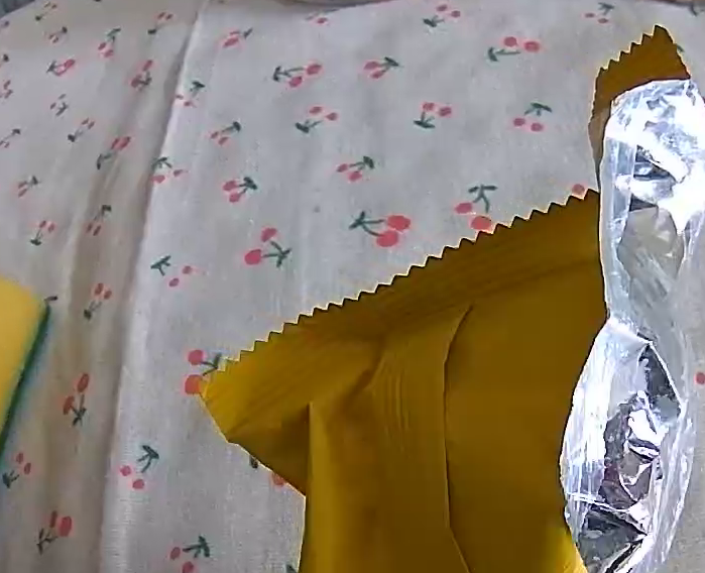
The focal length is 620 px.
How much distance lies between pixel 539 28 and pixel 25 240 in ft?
0.69

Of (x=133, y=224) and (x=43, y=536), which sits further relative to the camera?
(x=133, y=224)

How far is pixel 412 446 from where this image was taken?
10.0cm

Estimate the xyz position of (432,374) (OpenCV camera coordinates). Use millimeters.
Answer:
(11, 12, 104)

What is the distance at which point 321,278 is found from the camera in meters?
0.22

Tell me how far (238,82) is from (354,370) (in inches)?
7.84

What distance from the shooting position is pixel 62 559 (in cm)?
19.7

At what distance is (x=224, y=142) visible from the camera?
264mm

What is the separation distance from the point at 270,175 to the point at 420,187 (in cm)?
5.3

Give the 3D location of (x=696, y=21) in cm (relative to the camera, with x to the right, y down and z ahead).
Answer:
(12.2, -10.4, 24.4)

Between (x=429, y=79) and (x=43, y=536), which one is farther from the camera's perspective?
(x=429, y=79)

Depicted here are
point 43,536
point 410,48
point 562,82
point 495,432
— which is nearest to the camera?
point 495,432

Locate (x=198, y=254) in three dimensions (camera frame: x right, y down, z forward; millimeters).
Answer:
(-50, -11, 239)

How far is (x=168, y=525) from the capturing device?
191 millimetres

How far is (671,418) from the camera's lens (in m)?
0.10

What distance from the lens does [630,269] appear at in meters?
0.10

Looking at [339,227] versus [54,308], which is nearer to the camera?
[339,227]

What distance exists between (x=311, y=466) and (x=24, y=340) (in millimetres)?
168

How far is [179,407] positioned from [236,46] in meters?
0.16

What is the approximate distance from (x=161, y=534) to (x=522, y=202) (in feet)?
0.46

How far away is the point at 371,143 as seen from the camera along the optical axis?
0.802 feet

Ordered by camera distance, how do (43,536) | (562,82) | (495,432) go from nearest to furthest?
(495,432), (43,536), (562,82)

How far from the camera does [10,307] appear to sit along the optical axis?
0.23 meters
